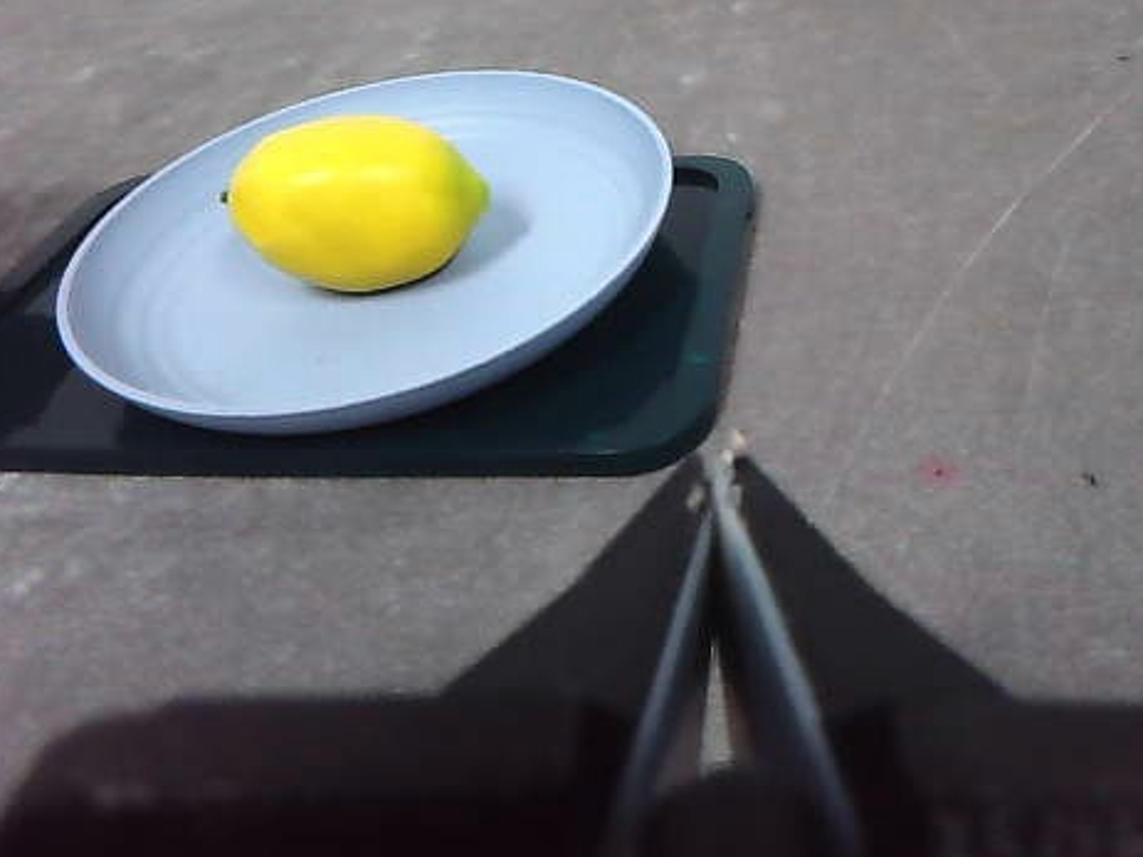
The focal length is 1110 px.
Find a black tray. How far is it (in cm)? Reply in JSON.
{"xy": [623, 401], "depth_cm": 31.4}
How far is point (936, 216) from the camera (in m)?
0.384
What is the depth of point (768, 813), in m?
0.095
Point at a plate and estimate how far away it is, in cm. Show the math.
Pixel: (171, 314)
Edges: (69, 354), (666, 155)
Apparent size = √((666 - 69)² + (354 - 155)²) = 629 px
Physical size ≈ 19.0 cm
Depth = focal length · physical size / apparent size = 1110 · 19.0 / 629 = 33.5 cm
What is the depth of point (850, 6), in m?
0.549
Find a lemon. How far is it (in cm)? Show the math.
Pixel: (359, 203)
Edges: (228, 203), (487, 203)
Apparent size = 487 - 228 = 259 px
Physical size ≈ 7.9 cm
Depth = focal length · physical size / apparent size = 1110 · 7.9 / 259 = 33.9 cm
